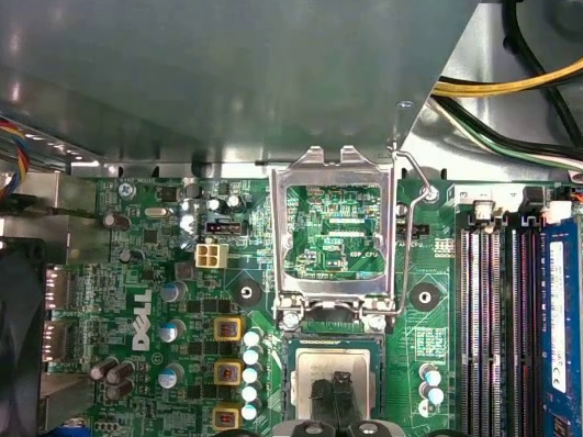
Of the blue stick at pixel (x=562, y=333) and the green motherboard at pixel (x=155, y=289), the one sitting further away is the green motherboard.
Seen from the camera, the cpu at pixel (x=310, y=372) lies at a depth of 17.4 centimeters.
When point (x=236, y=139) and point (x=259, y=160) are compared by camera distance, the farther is point (x=259, y=160).
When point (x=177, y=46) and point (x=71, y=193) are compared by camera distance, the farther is point (x=71, y=193).
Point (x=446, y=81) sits 16.5 centimeters from the camera.
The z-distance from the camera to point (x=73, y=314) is 19.4 centimeters.
